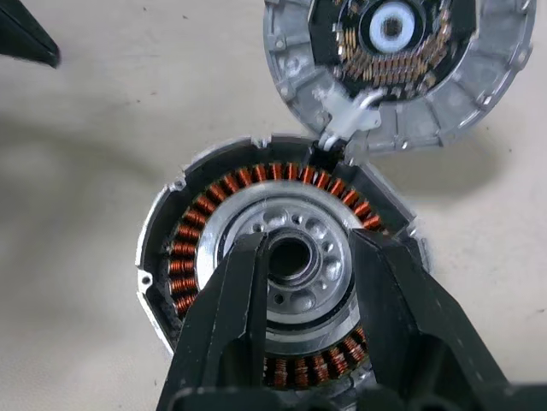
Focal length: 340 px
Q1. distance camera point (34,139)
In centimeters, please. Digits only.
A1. 14.5

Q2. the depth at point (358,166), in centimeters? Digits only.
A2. 12.6

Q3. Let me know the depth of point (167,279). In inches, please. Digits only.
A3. 4.3

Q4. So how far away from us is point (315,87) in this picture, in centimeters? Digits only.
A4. 12.4

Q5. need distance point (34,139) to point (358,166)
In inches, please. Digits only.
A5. 5.4

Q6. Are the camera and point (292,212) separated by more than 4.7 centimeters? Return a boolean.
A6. true

